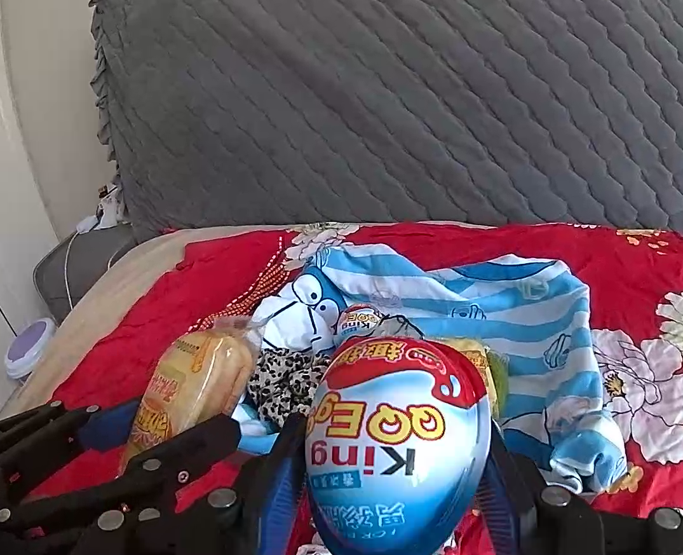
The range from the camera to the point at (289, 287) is forty-one centimetres.
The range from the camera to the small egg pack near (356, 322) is thirty-five centimetres.
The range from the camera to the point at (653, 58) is thirty-nine centimetres.
